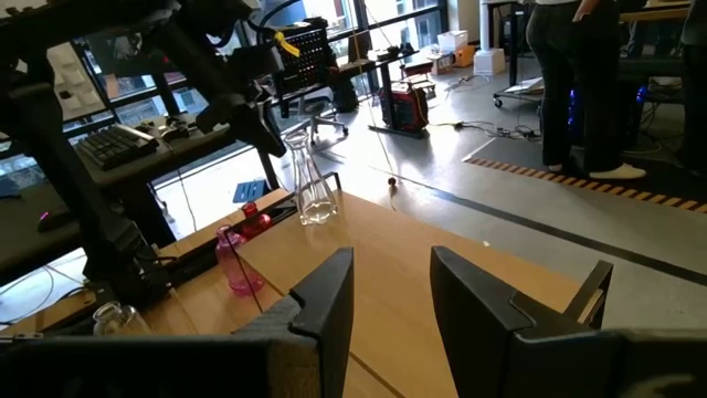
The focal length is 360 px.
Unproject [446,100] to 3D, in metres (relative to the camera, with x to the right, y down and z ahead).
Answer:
(0.986, -1.128, 4.098)

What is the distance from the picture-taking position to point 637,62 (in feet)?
7.15

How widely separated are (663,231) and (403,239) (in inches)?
75.15

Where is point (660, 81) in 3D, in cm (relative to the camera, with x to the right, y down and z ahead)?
(214.2, -83.9, 253.7)

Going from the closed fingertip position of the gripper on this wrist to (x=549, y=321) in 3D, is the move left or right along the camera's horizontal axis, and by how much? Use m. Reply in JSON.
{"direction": "right", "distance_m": 0.023}

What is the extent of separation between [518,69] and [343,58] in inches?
82.75

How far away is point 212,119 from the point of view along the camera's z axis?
400 mm

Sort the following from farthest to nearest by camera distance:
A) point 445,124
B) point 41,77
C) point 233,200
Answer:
1. point 445,124
2. point 233,200
3. point 41,77

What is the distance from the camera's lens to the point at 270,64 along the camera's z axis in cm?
45.2

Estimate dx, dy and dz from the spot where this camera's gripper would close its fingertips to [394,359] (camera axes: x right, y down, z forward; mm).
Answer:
(19, 123, 204)

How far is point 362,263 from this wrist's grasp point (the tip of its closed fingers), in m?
0.33

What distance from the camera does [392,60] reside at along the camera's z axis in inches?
114.18

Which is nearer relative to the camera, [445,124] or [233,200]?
[233,200]

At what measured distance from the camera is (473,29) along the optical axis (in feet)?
16.80

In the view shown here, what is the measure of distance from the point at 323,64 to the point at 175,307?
6.928ft

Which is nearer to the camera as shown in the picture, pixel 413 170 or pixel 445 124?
pixel 413 170

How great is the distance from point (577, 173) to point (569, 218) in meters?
0.52

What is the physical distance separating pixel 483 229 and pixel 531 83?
6.739 ft

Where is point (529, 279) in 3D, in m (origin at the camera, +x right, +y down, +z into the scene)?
(0.171, 0.082, 0.361)

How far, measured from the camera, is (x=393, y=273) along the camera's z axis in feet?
1.34

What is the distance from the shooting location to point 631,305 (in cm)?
143.4

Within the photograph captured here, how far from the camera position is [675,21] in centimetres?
220.6

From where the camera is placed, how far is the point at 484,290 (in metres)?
0.07

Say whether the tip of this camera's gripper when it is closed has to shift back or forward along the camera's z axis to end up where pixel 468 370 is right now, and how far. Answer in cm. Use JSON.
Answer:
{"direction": "back", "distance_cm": 3.2}

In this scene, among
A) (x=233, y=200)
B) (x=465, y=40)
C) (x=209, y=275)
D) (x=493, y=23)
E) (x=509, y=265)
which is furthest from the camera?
(x=465, y=40)

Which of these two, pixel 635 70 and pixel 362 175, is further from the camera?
pixel 362 175

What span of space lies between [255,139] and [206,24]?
0.474 ft
